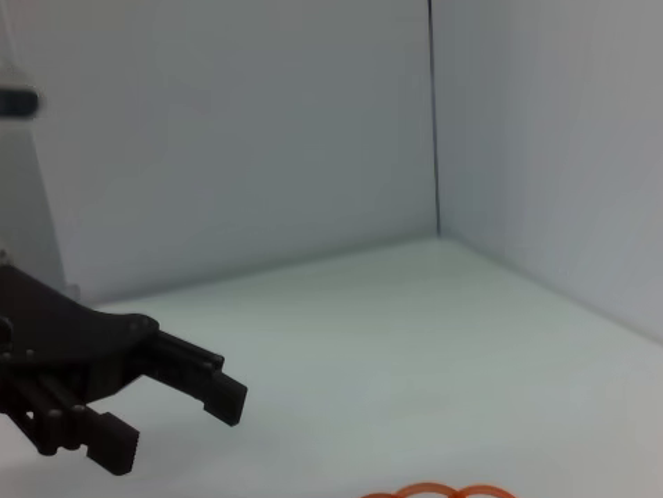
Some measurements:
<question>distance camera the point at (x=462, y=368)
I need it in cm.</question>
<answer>61.3 cm</answer>
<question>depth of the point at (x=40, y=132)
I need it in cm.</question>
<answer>76.2 cm</answer>
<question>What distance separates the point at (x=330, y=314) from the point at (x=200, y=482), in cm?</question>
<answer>25.9 cm</answer>
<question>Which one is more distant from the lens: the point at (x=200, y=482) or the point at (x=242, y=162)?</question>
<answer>the point at (x=242, y=162)</answer>
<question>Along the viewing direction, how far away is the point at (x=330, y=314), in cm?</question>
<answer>73.2 cm</answer>
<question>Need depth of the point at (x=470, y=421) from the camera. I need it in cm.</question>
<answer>54.3 cm</answer>
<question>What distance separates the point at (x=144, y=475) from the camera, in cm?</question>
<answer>51.0 cm</answer>
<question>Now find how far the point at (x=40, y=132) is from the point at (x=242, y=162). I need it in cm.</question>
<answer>18.8 cm</answer>
